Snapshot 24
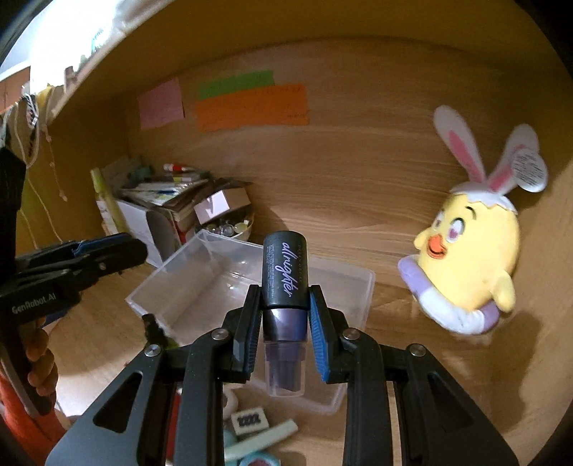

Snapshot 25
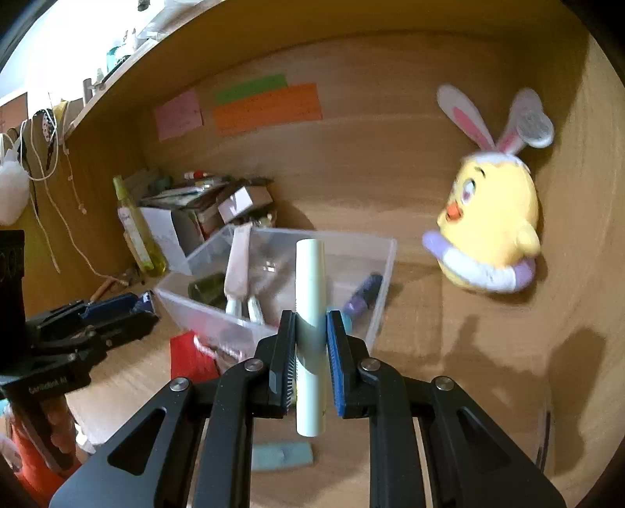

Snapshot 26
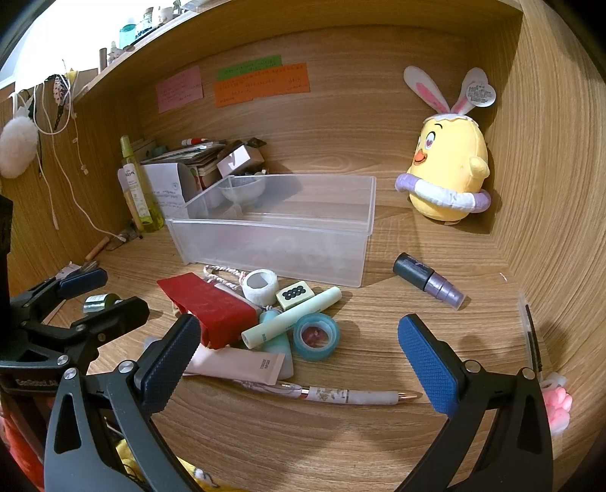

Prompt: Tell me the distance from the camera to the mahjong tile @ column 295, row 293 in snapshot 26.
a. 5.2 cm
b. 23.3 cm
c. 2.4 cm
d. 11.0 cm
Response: b. 23.3 cm

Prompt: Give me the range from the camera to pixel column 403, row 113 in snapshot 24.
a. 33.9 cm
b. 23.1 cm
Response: b. 23.1 cm

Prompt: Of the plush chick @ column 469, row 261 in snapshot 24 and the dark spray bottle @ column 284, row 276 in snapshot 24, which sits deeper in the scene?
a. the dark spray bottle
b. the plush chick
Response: b. the plush chick

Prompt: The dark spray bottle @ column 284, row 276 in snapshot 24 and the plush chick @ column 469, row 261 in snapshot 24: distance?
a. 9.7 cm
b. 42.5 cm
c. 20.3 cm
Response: c. 20.3 cm

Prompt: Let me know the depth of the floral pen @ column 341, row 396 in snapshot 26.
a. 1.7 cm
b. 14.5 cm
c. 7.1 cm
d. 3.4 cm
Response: b. 14.5 cm

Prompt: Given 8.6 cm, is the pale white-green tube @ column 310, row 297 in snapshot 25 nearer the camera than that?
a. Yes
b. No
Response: b. No

